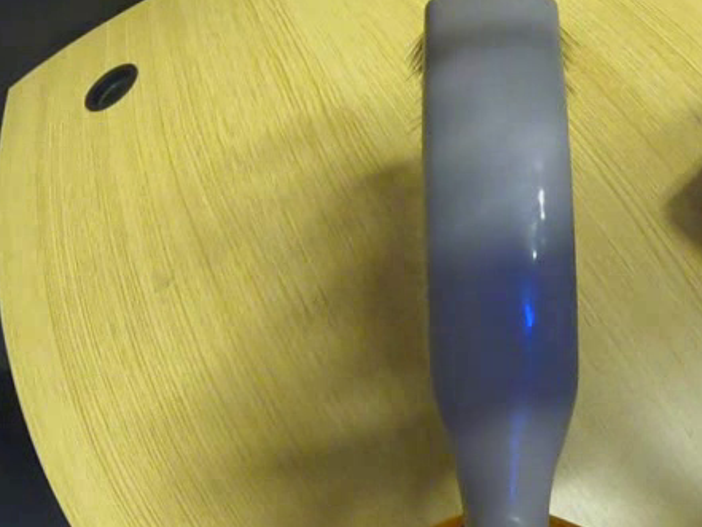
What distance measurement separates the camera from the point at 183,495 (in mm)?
224

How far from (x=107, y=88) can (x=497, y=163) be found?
1.123 ft

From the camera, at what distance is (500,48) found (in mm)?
111

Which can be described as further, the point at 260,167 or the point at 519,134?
the point at 260,167

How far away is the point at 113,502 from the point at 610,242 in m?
0.30

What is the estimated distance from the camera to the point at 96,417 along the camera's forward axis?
0.25 metres

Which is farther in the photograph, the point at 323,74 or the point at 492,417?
the point at 323,74

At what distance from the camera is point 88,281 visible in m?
0.28

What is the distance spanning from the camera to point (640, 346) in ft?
0.67

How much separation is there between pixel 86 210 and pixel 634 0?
15.14 inches

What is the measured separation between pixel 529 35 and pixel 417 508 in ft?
0.68

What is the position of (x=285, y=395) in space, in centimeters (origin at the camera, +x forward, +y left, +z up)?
(23.0, 3.3, -6.7)

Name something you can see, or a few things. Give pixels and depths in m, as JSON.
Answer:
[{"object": "small grey broom", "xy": [502, 239], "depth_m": 0.101}, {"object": "wooden desktop", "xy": [236, 322], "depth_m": 0.246}]

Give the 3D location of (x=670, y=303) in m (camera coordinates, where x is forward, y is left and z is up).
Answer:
(0.206, -0.147, -0.020)

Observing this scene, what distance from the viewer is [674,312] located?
0.20 metres

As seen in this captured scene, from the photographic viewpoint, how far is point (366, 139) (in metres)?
0.27

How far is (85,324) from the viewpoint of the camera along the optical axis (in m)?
0.27
